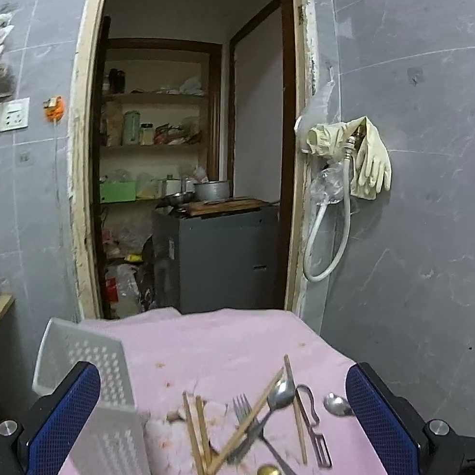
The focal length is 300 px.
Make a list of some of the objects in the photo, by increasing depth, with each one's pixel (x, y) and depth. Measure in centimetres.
white plastic basket: [64, 344], 27.3 cm
metal spoon: [336, 405], 38.2 cm
metal spoon: [283, 394], 40.0 cm
cream rubber glove: [373, 168], 69.5 cm
metal pot: [212, 191], 150.1 cm

